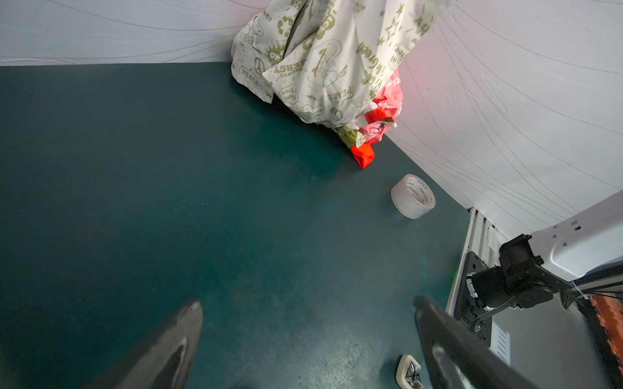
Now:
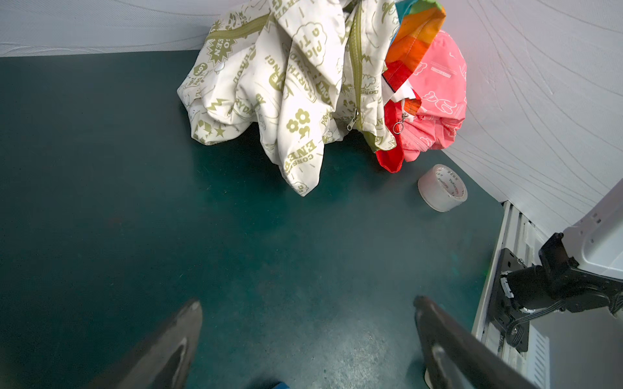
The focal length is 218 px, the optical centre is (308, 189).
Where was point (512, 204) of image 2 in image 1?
[477, 210]
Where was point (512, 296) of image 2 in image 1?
[476, 295]
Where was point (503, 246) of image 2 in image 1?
[469, 250]
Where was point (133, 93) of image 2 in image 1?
[107, 105]
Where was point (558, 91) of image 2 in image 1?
[509, 109]
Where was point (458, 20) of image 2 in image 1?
[423, 43]
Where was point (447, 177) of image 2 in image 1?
[417, 186]
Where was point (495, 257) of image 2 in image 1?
[462, 260]
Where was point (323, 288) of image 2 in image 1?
[299, 296]
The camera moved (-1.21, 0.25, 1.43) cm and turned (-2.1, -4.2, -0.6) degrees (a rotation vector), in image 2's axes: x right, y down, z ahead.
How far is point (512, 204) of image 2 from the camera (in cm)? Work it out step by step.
In image 1: (477, 210)
Lens distortion: small
Corrected for the turn = (477, 210) rotated by (2.1, 4.2, 0.6) degrees = (503, 205)
Shift in x = 503 - 512 = -9 px, too small to triangulate
Depth ≈ 63.7 cm
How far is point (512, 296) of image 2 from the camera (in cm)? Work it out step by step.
In image 1: (476, 295)
Lens distortion: small, but non-square pixels can throw off triangulation
Depth ≈ 40.5 cm
